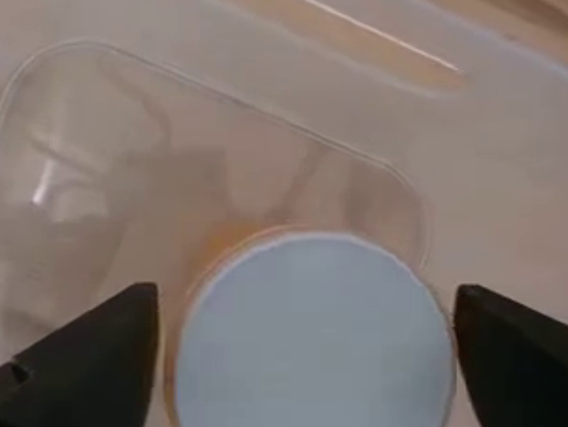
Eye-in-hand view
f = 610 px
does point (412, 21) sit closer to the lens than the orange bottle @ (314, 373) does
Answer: No.
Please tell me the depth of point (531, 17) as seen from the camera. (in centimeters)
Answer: 17.2 centimeters.
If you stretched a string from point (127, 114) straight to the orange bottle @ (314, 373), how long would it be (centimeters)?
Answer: 9.0 centimeters.
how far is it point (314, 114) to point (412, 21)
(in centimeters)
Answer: 3.7 centimeters.
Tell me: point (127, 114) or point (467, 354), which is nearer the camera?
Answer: Point (467, 354).
